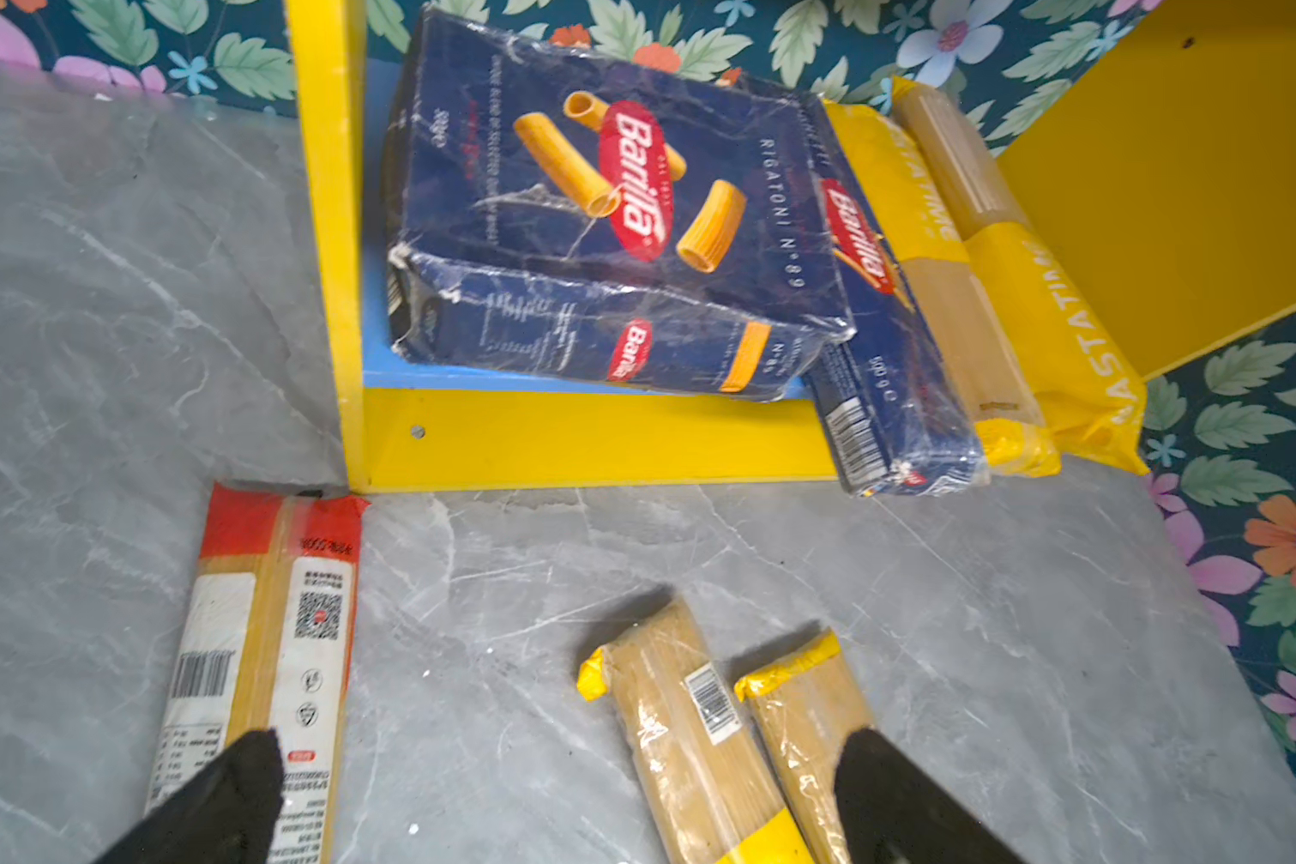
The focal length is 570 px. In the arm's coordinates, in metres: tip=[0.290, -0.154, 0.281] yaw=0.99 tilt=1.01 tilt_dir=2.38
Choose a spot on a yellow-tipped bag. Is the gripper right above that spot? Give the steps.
Yellow-tipped bag: at (1088, 384)
Going straight down, the gripper lands at: (426, 782)
Gap right in the image ≈ 0.340 m
Gap up in the image ≈ 0.182 m
Image right, in the arm's axes = (cos(yaw), sin(yaw)) = (cos(0.99), sin(0.99)) = (0.549, 0.836)
Image up, in the arm's axes = (-sin(yaw), cos(yaw)) = (-0.836, 0.549)
Move = gap right × image right + gap up × image up = 0.340 × (0.549, 0.836) + 0.182 × (-0.836, 0.549) = (0.035, 0.384) m
Target = tip + move = (0.290, -0.154) + (0.035, 0.384) = (0.325, 0.230) m
Length of the move = √(0.035² + 0.384²) = 0.386 m
Lined up (within 0.02 m)? 0.386 ≥ 0.02, so no
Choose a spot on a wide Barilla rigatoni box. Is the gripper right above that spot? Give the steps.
Wide Barilla rigatoni box: at (612, 242)
Going straight down, the gripper lands at: (426, 782)
Gap right in the image ≈ 0.040 m
Gap up in the image ≈ 0.182 m
Image right, in the arm's axes = (cos(yaw), sin(yaw)) = (cos(0.99), sin(0.99)) = (0.549, 0.836)
Image up, in the arm's axes = (-sin(yaw), cos(yaw)) = (-0.836, 0.549)
Move = gap right × image right + gap up × image up = 0.040 × (0.549, 0.836) + 0.182 × (-0.836, 0.549) = (-0.130, 0.133) m
Target = tip + move = (0.290, -0.154) + (-0.130, 0.133) = (0.160, -0.021) m
Length of the move = √((-0.130)² + 0.133²) = 0.186 m
Lined up (within 0.02 m)? 0.186 ≥ 0.02, so no
